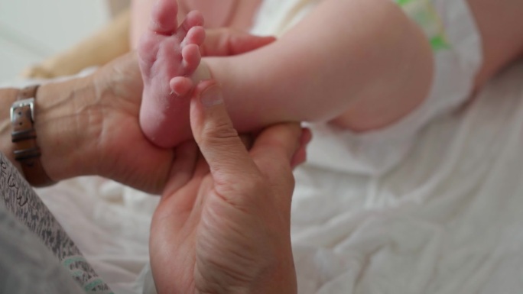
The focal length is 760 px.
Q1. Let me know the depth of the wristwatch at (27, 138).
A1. 46.5 centimeters, roughly.

